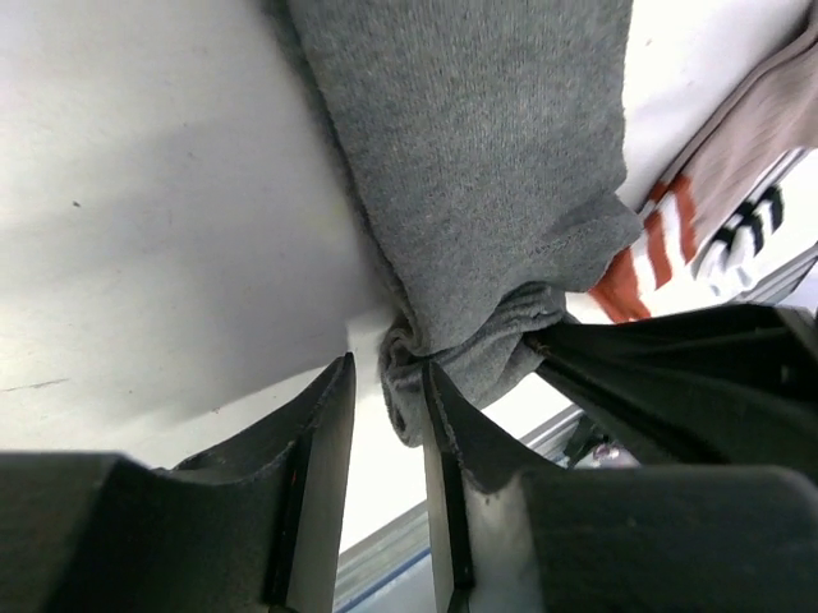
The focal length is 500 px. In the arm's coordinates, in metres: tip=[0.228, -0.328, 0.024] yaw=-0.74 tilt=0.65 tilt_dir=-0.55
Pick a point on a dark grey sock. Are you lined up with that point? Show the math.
Dark grey sock: at (476, 109)
Spot straight below the gripper: (361, 341)
Gap right in the picture ≈ 0.030 m
Gap up in the picture ≈ 0.069 m
Picture right, in the arm's axes = (cos(yaw), sin(yaw)) = (cos(-0.74), sin(-0.74)) = (0.738, -0.674)
Picture up, in the arm's axes = (-sin(yaw), cos(yaw)) = (0.674, 0.738)
Move = gap right × picture right + gap up × picture up = 0.030 × (0.738, -0.674) + 0.069 × (0.674, 0.738) = (0.069, 0.031) m
New position = tip + move = (0.228, -0.328) + (0.069, 0.031) = (0.297, -0.297) m
Length of the move = √(0.069² + 0.031²) = 0.076 m
Lined up (within 0.02 m)? 0.076 ≥ 0.02, so no
